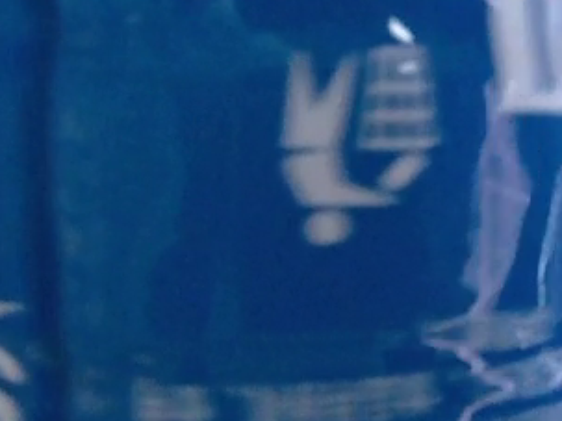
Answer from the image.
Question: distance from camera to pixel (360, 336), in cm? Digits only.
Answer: 5.2

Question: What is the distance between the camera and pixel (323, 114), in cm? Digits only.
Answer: 5.1

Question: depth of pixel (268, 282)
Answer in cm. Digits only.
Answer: 5.1

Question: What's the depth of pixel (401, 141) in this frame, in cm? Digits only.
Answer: 5.2

